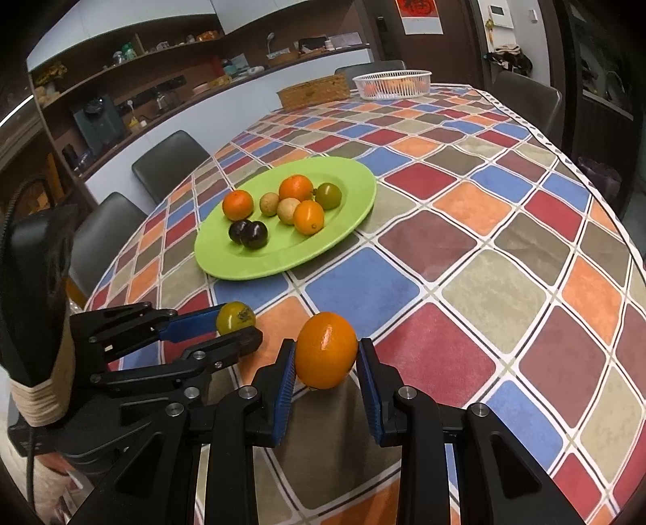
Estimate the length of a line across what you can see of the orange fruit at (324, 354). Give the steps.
Real span ≈ 3.8 cm
Edge pixels: (317, 389), (333, 313)
Span in pixels = √((333 - 317)² + (389 - 313)²) = 78 px
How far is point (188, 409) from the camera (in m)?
0.07
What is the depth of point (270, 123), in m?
0.73
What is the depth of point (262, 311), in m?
0.20
